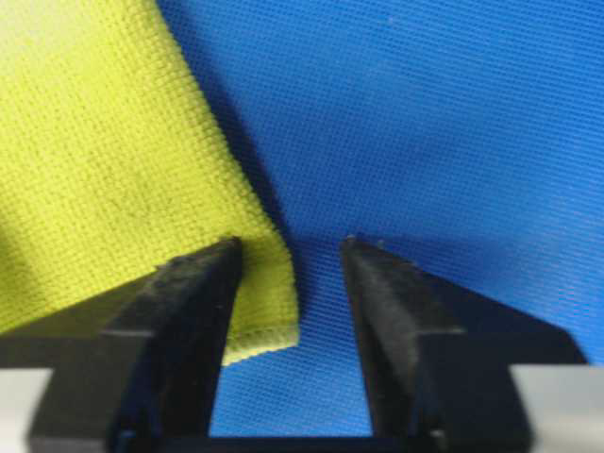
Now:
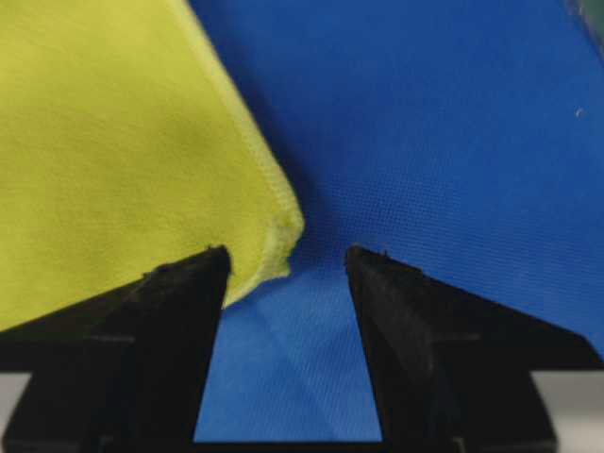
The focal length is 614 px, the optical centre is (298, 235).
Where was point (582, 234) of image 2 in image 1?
out of view
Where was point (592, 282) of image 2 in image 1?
out of view
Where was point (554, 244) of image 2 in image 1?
out of view
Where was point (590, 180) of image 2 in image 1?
out of view
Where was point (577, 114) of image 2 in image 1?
out of view
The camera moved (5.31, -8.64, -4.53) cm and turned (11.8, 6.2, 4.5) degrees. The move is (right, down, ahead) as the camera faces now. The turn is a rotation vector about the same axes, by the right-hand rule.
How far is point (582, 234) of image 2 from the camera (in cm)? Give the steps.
Same point in image 1: out of view, so can't triangulate
Estimated depth ≈ 23.3 cm
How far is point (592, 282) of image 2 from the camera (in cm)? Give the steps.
Same point in image 1: out of view, so can't triangulate
Estimated depth ≈ 23.1 cm
